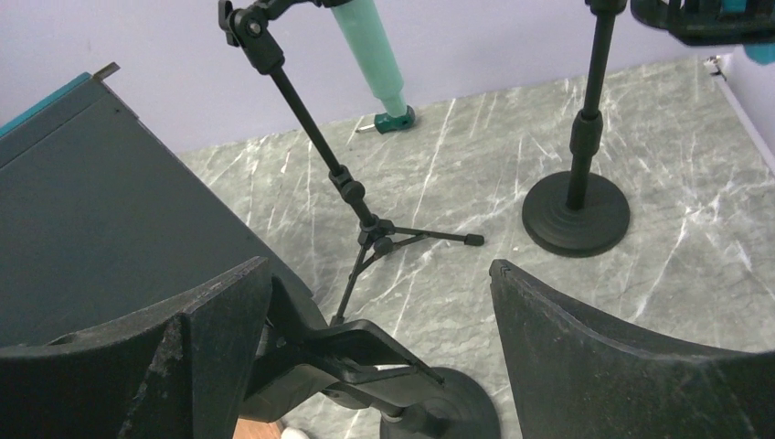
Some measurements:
Q: If a printed copy of the photo were rotated by 180 degrees once, where would the round-based stand @ (577,233) be, left or right?
A: left
Q: Taking x to grow rightward, would the offset dx = x_centre - x_object for the round-based stand @ (577,233) be positive or negative?
A: negative
